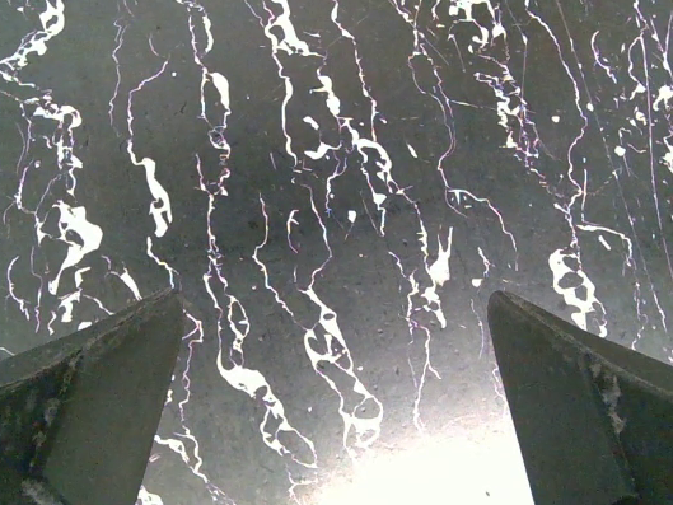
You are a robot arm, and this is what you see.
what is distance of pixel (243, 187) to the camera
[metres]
About 0.323 m

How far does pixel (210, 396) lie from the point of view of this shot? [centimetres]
About 30.8 cm

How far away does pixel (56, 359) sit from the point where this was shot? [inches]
About 3.6 in

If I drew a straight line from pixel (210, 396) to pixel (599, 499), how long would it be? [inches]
About 10.1 in

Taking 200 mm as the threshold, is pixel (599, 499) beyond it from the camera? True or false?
False

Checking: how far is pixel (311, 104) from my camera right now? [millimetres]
About 331 mm

